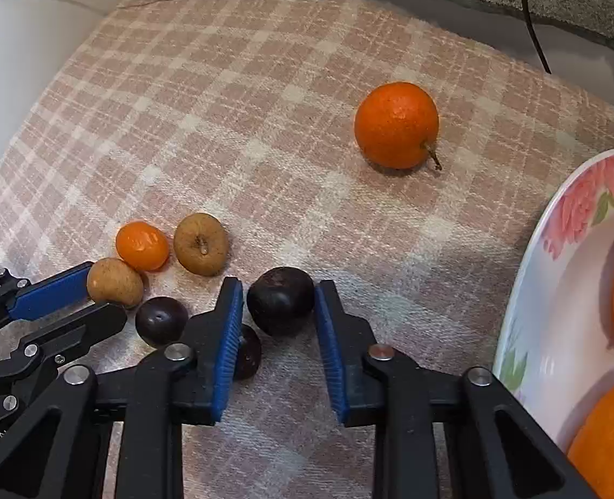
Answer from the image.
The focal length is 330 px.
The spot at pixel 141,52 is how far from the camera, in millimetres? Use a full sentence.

From where the picture was taken, the spot at pixel 141,52 is about 207 millimetres away.

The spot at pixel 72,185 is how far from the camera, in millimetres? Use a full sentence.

From where the picture was taken, the spot at pixel 72,185 is about 180 millimetres away.

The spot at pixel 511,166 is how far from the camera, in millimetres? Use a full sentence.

From where the picture was taken, the spot at pixel 511,166 is about 135 millimetres away.

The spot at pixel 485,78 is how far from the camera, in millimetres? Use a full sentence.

From where the picture was taken, the spot at pixel 485,78 is about 149 millimetres away.

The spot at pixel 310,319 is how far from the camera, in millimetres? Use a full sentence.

From where the picture was taken, the spot at pixel 310,319 is about 135 millimetres away.

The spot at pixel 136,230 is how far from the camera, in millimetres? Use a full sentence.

From where the picture was taken, the spot at pixel 136,230 is about 143 millimetres away.

